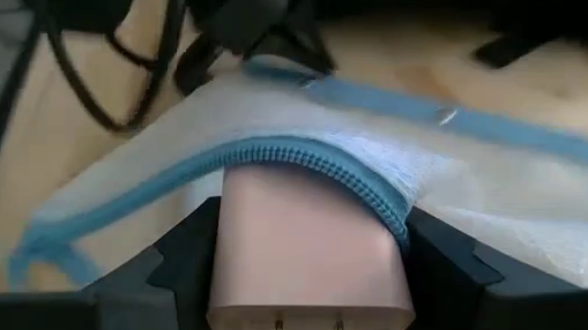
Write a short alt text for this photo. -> A gripper holds a pale pink plug at the blue-edged opening of a white pouch.
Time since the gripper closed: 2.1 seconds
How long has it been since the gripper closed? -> 2.1 seconds
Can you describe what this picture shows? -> A pale pink plug with metal prongs is held between black gripper fingers by a white pouch with blue trim, with dark cables and other black items blurred behind on a light tan surface.
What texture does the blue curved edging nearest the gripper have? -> Ribbed, like zipper teeth
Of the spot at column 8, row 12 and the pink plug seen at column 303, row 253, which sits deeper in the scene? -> spot at column 8, row 12
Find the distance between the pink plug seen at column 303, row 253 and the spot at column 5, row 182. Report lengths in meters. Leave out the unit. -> 0.258
